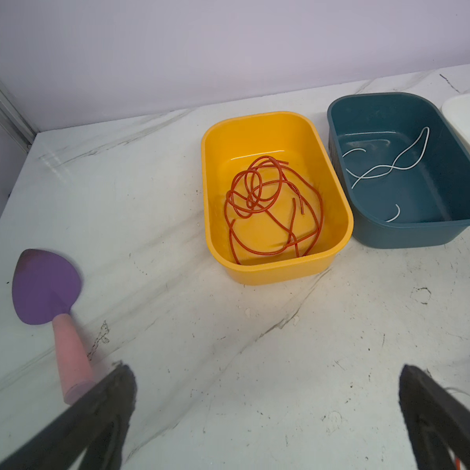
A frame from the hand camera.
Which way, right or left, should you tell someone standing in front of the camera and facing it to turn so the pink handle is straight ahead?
right
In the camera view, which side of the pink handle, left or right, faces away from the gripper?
left
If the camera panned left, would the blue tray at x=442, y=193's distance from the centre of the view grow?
yes
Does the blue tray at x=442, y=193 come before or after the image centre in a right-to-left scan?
before
